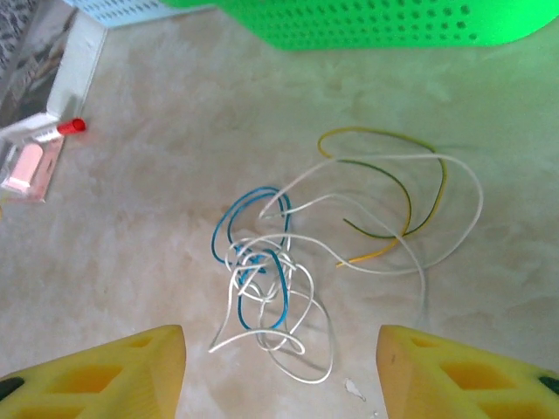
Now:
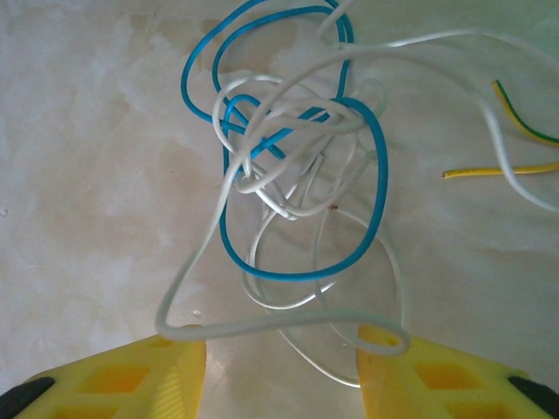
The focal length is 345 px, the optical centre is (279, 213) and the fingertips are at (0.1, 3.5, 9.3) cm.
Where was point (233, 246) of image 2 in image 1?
[246, 322]
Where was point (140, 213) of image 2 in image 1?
[203, 316]
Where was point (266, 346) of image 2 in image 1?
[273, 375]
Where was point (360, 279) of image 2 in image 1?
[311, 326]
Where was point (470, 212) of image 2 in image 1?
[354, 281]
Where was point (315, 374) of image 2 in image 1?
[299, 385]
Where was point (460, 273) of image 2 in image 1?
[356, 313]
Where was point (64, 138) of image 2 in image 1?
[161, 282]
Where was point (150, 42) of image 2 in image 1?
[197, 222]
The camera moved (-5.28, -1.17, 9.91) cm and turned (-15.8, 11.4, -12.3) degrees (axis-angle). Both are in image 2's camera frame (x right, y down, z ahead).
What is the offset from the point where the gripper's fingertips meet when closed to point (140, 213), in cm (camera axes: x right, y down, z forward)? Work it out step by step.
In image 1: (203, 316)
Lens distortion: small
Corrected for the turn = (203, 316) rotated by (15.8, -11.4, 12.3) degrees = (120, 196)
Disparity in x = 120 − 140 = -20 px
Pixels from centre = 120 − 279 = -159 px
Depth = (focal length × move right − pixels from centre × move ahead) ÷ disparity = (345 × (-5.28) − (-159) × 9.91) ÷ (-20) = (-1821.6 − (-1575.69)) ÷ (-20) = -245.91 ÷ (-20) = 12.3 cm
Right of the camera = (x − centre x) × depth ÷ focal length = (140 − 279) × 12.3 ÷ 345 = -5.0 cm
Down from the camera = (y − centre y) × depth ÷ focal length = (213 − 213) × 12.3 ÷ 345 = 0.0 cm
Offset = (right, down, depth) − fingertips = (-5.0, 0.0, 12.3) − (0.1, 3.5, 9.3) = (-5.1, -3.5, 3.0) cm
Between the fingers? no
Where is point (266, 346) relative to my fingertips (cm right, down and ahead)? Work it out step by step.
In image 1: (273, 375)
Lens distortion: small
Corrected for the turn = (273, 375) rotated by (15.8, -11.4, 12.3) degrees = (184, 262)
Disparity in y = 262 − 346 = -84 px
Pixels from centre = 262 − 213 = 49 px
Depth = (focal length × move down − pixels from centre × move ahead) ÷ disparity = (345 × (-1.17) − 49 × 9.91) ÷ (-84) = (-403.65 − 485.59) ÷ (-84) = -889.24 ÷ (-84) = 10.6 cm
Right of the camera = (x − centre x) × depth ÷ focal length = (266 − 279) × 10.6 ÷ 345 = -0.4 cm
Down from the camera = (y − centre y) × depth ÷ focal length = (346 − 213) × 10.6 ÷ 345 = 4.1 cm
Offset = (right, down, depth) − fingertips = (-0.4, 4.1, 10.6) − (0.1, 3.5, 9.3) = (-0.5, 0.6, 1.3) cm
Between the fingers? maybe
